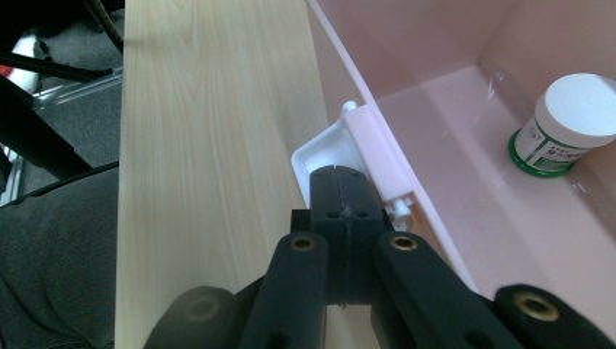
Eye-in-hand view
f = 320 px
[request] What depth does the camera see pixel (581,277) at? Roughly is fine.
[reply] 0.18 metres
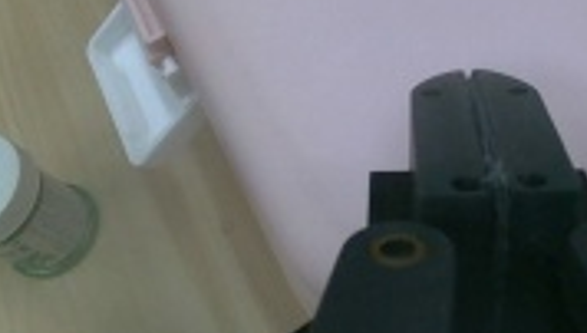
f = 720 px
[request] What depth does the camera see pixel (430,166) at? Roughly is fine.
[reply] 0.08 metres
